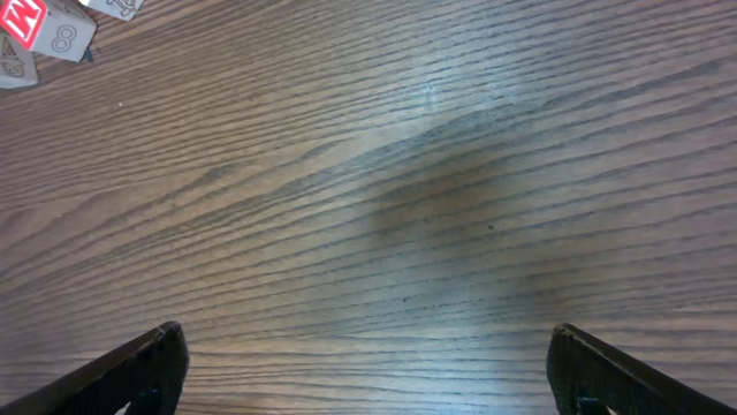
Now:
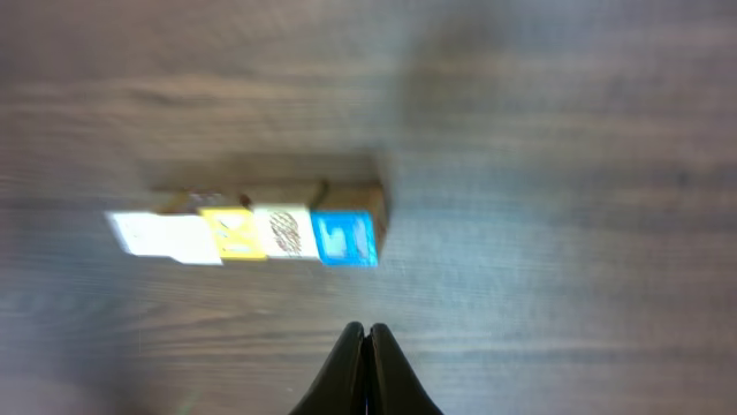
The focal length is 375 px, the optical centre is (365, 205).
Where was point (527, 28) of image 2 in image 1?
[329, 327]
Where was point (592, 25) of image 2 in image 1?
[365, 326]
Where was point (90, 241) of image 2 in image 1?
out of view
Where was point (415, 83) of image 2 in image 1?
[272, 358]
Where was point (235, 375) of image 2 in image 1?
out of view
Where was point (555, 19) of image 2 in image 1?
[343, 323]
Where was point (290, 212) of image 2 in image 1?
out of view
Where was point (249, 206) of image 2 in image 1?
out of view
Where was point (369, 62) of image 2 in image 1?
[243, 346]
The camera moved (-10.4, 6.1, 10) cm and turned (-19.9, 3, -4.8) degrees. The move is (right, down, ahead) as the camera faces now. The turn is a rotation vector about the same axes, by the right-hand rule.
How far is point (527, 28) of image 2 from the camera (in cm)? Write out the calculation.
Same point in image 1: (329, 327)
Lens distortion: small
Corrected for the turn = (329, 327) rotated by (19.9, -3, 4.8) degrees = (307, 189)
Disparity in x = 307 − 527 = -220 px
Pixels from centre = 307 − 365 = -58 px
Depth = (focal length × move right − pixels from centre × move ahead) ÷ disparity = (375 × (-10.4) − (-58) × 10) ÷ (-220) = (-3900 − (-580)) ÷ (-220) = -3320 ÷ (-220) = 15.1 cm
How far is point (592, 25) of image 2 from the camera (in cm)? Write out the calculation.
Same point in image 1: (365, 326)
Lens distortion: small
Corrected for the turn = (365, 326) rotated by (19.9, -3, 4.8) degrees = (341, 191)
Disparity in x = 341 − 592 = -251 px
Pixels from centre = 341 − 365 = -24 px
Depth = (focal length × move right − pixels from centre × move ahead) ÷ disparity = (375 × (-10.4) − (-24) × 10) ÷ (-251) = (-3900 − (-240)) ÷ (-251) = -3660 ÷ (-251) = 14.6 cm
